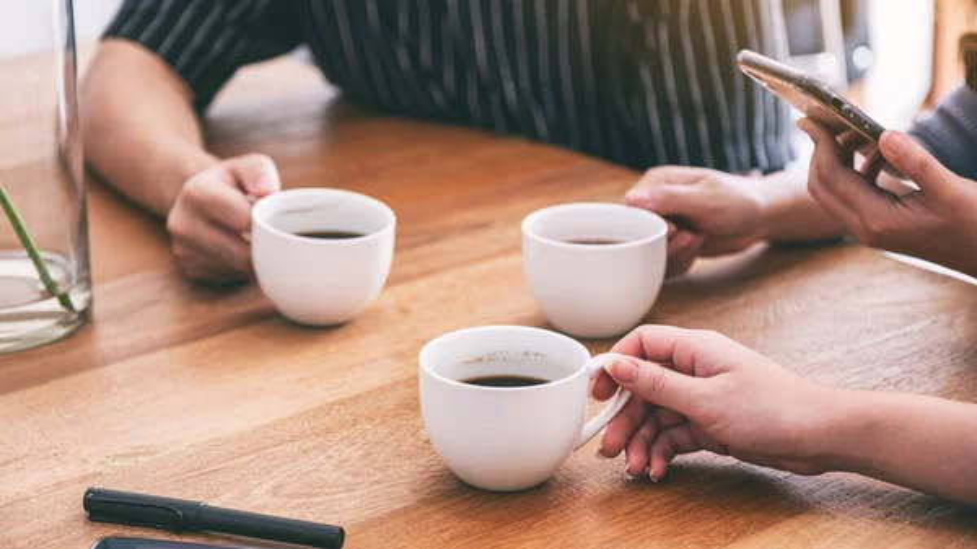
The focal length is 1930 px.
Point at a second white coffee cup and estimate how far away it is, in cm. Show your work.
Pixel: (321, 258)
Edges: (251, 250), (393, 256)
Apparent span = sqrt((393 - 251)^2 + (256 - 250)^2) = 142 px
True span ≈ 8.5 cm
Distance = focal length * true span / apparent span = 1930 * 8.5 / 142 = 115.5 cm
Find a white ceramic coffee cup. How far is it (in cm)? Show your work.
Pixel: (508, 412)
Edges: (420, 403), (626, 403)
Apparent span = 626 - 420 = 206 px
True span ≈ 10.2 cm
Distance = focal length * true span / apparent span = 1930 * 10.2 / 206 = 95.6 cm
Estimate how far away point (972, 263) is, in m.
1.115
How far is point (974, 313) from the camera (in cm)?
118.1
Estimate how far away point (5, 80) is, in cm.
112.4
